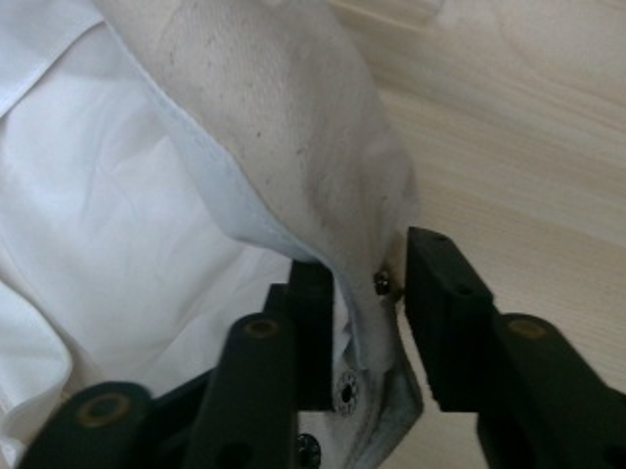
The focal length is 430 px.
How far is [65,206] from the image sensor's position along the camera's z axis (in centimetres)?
17.5

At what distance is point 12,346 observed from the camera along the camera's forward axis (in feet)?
0.601

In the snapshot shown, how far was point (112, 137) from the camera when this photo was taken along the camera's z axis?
0.541 ft

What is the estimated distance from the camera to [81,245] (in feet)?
0.580

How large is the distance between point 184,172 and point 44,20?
68mm

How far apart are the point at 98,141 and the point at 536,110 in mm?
164

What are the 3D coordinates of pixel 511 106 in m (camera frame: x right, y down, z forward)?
(0.072, -0.047, 0.151)

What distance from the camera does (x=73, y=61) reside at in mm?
163

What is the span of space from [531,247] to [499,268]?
0.014 meters

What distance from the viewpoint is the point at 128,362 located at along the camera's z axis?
0.186m

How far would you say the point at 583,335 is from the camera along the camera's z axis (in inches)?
6.45

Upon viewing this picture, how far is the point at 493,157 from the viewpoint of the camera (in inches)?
6.10

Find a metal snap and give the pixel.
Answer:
(384, 284)

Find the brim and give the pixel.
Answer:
(312, 147)

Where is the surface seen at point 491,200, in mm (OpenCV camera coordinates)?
(68, -13, 158)

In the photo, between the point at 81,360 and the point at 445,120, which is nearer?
the point at 445,120

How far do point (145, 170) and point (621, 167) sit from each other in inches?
7.00

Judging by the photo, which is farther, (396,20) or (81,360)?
(81,360)
